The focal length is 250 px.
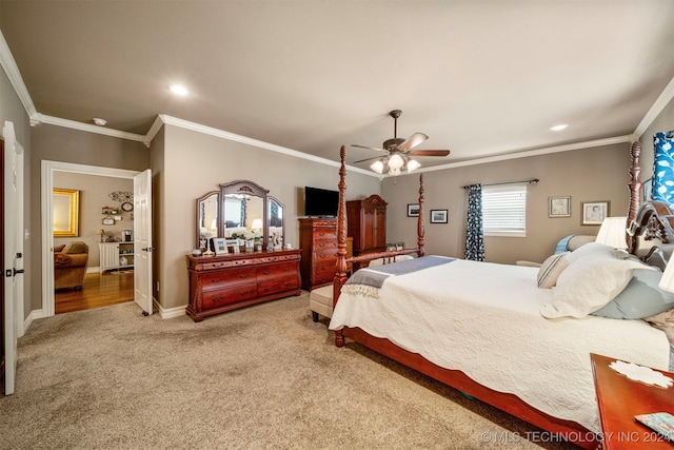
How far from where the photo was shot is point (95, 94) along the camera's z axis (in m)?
2.64

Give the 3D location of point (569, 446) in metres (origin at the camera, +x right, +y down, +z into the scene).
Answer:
(1.36, 1.29, 1.49)

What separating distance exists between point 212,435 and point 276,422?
0.38m

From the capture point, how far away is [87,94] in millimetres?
2643

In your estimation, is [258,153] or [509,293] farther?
[258,153]

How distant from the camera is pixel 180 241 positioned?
11.4ft

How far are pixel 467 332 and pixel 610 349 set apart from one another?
2.24 ft

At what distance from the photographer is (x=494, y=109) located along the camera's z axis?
116 inches

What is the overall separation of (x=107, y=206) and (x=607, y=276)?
9350mm

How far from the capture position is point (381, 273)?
95.3 inches

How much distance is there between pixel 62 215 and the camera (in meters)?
6.20

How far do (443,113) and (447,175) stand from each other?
2771 mm

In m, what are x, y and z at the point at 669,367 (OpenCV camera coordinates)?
(1.56, 0.67, 1.20)

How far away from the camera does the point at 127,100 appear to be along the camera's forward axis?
278 centimetres

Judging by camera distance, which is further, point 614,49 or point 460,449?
point 614,49

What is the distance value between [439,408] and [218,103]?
3.53 metres

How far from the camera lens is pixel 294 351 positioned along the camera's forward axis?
2.50 meters

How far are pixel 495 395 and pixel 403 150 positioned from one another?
7.80 feet

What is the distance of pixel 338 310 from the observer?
2531mm

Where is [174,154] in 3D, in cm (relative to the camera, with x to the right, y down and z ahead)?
(-214, -93, 335)

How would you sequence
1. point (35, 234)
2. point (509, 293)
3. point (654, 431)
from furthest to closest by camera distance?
point (35, 234) → point (509, 293) → point (654, 431)

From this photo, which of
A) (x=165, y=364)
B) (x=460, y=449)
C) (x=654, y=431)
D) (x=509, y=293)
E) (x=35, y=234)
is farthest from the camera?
(x=35, y=234)

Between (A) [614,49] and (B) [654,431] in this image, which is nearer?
(B) [654,431]
